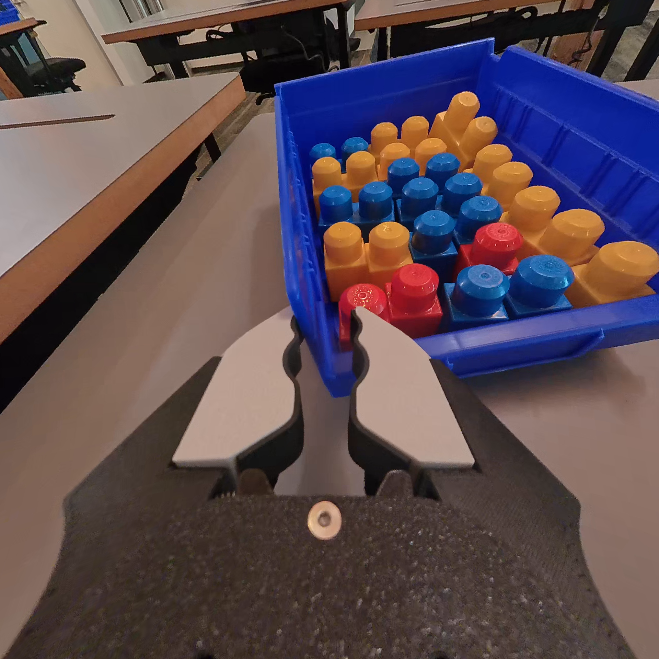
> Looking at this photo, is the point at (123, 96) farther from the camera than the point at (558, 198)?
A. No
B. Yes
B. Yes
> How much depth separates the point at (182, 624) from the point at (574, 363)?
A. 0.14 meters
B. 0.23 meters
A. 0.14 meters
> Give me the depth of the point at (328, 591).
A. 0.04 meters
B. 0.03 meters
A. 0.04 meters
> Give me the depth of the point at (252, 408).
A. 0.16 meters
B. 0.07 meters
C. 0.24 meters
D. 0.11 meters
B. 0.07 meters
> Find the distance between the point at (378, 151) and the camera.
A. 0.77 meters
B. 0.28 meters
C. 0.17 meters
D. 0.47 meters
B. 0.28 meters
